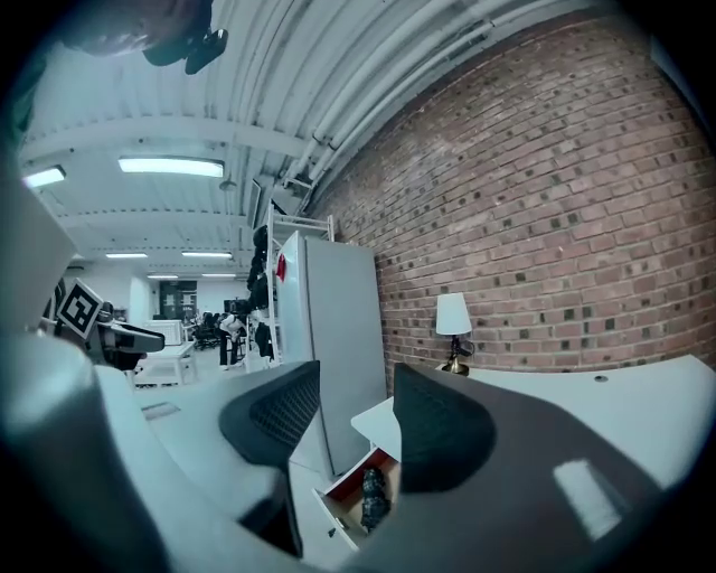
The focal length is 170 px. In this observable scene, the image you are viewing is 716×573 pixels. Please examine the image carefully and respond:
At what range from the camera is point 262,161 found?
1659 millimetres

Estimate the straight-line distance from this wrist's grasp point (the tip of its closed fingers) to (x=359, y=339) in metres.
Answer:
0.913

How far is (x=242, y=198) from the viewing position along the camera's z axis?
7.268ft

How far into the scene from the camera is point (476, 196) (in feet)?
2.159

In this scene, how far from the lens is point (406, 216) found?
997 millimetres

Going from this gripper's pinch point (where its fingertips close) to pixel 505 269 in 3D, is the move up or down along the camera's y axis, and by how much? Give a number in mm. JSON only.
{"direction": "up", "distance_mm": 97}

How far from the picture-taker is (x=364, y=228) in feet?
4.353

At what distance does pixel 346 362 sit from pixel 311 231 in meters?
1.223

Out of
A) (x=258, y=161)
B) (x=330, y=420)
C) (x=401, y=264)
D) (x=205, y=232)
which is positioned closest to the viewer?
(x=330, y=420)

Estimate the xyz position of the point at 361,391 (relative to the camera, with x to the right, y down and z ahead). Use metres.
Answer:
(0.043, 0.669, 0.912)

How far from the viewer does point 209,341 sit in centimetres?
403.6

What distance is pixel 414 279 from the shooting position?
0.963 m

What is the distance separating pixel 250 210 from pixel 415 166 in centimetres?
240.0

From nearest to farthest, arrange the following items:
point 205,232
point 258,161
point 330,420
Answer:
point 330,420 < point 258,161 < point 205,232

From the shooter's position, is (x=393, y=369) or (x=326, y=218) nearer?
(x=393, y=369)

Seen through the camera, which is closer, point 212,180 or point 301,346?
point 301,346

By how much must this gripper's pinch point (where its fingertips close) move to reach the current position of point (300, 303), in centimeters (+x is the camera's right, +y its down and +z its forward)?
(-25.4, 6.4, 68.7)

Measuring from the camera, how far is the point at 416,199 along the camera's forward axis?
929 mm

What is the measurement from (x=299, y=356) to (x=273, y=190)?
189.0 cm

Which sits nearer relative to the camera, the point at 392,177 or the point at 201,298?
the point at 392,177

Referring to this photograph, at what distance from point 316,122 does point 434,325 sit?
1.999 m

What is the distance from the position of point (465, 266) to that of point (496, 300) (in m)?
0.207

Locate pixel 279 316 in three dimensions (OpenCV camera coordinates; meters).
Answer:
(-0.536, 0.260, 1.136)

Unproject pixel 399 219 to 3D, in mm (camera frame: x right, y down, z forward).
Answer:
(290, -383, 1039)

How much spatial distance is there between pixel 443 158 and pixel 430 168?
0.097 m

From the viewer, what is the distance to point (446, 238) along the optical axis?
79.6 cm

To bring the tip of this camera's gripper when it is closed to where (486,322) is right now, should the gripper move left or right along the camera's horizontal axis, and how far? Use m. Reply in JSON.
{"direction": "right", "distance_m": 0.596}
